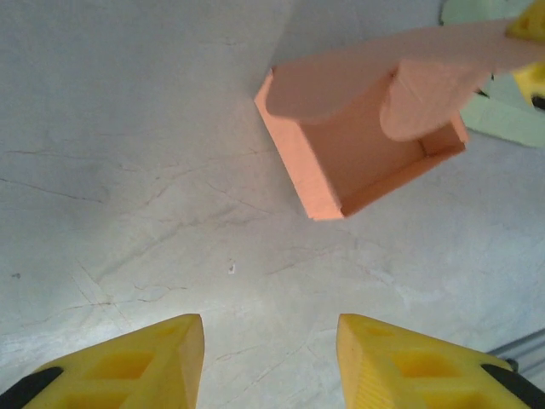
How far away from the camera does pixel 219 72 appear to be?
24.0 cm

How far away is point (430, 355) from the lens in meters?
0.070

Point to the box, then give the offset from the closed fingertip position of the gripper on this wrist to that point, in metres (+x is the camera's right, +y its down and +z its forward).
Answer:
[358, 154], offset (0.079, -0.080, 0.204)

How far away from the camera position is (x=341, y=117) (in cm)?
28.6

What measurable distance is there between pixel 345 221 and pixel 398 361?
0.806ft

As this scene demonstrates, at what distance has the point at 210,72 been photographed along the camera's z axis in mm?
237

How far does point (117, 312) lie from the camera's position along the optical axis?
222 millimetres

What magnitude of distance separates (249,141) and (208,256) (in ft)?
0.304

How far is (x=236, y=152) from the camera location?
0.252 metres

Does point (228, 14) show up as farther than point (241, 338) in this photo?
No

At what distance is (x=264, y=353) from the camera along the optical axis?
0.925 feet

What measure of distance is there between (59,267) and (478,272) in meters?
0.462

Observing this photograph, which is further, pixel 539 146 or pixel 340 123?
pixel 539 146

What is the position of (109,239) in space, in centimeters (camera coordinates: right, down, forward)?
(-10.3, 2.2, 21.6)

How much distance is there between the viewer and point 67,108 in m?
0.198

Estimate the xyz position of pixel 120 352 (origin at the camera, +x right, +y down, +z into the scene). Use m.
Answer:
(-0.031, 0.031, 0.070)

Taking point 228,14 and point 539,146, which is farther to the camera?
point 539,146

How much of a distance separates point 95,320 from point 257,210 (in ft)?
0.445
